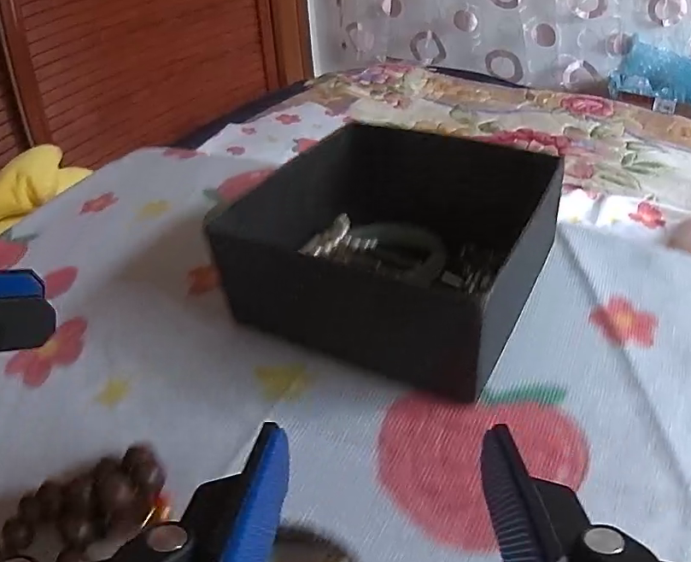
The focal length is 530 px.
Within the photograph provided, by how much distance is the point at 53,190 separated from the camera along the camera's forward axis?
0.613 m

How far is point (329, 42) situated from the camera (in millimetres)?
2254

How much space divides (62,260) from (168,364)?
15.7 cm

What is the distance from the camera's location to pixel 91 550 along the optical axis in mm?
153

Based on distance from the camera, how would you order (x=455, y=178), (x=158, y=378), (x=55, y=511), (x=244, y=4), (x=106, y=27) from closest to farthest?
1. (x=55, y=511)
2. (x=158, y=378)
3. (x=455, y=178)
4. (x=106, y=27)
5. (x=244, y=4)

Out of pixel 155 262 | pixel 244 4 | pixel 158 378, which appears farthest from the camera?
pixel 244 4

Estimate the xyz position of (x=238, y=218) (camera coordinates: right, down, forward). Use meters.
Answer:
(-0.050, -0.029, 0.241)

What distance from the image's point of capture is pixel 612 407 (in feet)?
0.620

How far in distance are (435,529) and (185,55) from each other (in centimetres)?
117.4

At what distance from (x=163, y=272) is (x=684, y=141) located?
3.907ft

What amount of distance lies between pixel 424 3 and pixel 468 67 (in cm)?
32.8

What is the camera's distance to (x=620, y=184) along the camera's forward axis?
2.944 ft

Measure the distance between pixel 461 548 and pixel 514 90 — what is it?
135.4cm

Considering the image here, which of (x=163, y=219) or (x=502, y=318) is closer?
(x=502, y=318)

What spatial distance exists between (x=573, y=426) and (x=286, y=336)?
0.130m

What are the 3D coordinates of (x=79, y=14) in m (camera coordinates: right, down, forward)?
(-0.512, -0.508, 0.813)

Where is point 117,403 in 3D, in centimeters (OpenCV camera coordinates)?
(-10.6, 5.5, 22.2)

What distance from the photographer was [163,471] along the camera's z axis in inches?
6.92

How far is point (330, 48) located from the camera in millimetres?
2269

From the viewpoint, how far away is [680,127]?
105.5 cm

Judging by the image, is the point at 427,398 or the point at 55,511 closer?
the point at 55,511

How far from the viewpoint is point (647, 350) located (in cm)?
21.1

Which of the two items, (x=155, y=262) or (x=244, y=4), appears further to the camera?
(x=244, y=4)
